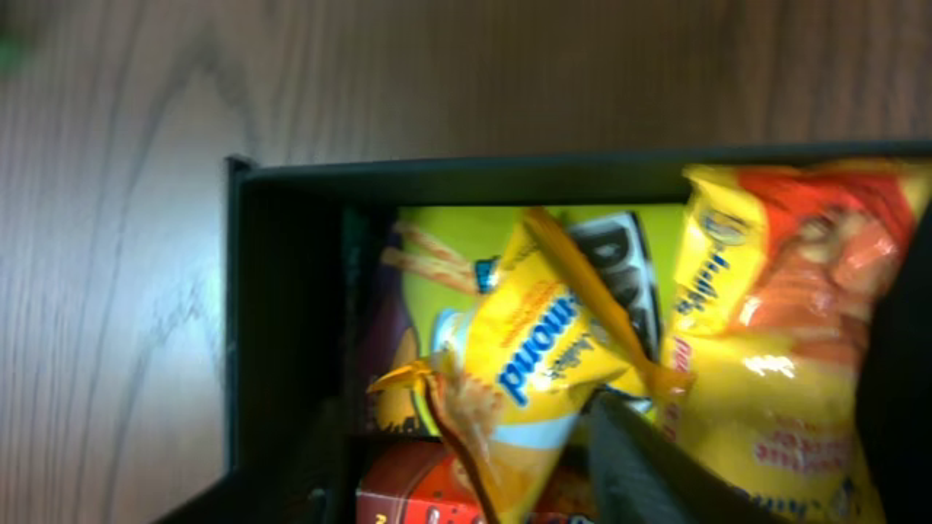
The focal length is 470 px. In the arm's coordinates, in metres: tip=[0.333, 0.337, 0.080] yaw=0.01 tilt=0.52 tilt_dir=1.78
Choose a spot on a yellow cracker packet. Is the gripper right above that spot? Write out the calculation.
Yellow cracker packet: at (506, 386)
Going straight down, the gripper lands at: (472, 405)
Offset right in the image ≈ 0.008 m
Offset up in the image ≈ 0.006 m
Image right, in the arm's axes = (cos(yaw), sin(yaw)) = (cos(0.01), sin(0.01)) = (1.000, 0.010)
Image up, in the arm's axes = (-sin(yaw), cos(yaw)) = (-0.010, 1.000)
Move = offset right · image right + offset up · image up = 0.008 · (1.000, 0.010) + 0.006 · (-0.010, 1.000) = (0.008, 0.006) m
Goal = tip + move = (0.333, 0.337) + (0.008, 0.006) = (0.341, 0.343) m
Distance to move = √(0.008² + 0.006²) = 0.010 m
Lined up (within 0.02 m)? 0.010 < 0.02, so yes
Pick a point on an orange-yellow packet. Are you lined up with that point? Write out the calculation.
Orange-yellow packet: at (797, 233)
Going straight down, the gripper lands at: (472, 405)
Offset right in the image ≈ 0.075 m
Offset up in the image ≈ 0.042 m
Image right, in the arm's axes = (cos(yaw), sin(yaw)) = (cos(0.01), sin(0.01)) = (1.000, 0.010)
Image up, in the arm's axes = (-sin(yaw), cos(yaw)) = (-0.010, 1.000)
Move = offset right · image right + offset up · image up = 0.075 · (1.000, 0.010) + 0.042 · (-0.010, 1.000) = (0.075, 0.043) m
Goal = tip + move = (0.333, 0.337) + (0.075, 0.043) = (0.408, 0.380) m
Distance to move = √(0.075² + 0.043²) = 0.086 m
Lined up (within 0.02 m)? 0.086 ≥ 0.02, so no
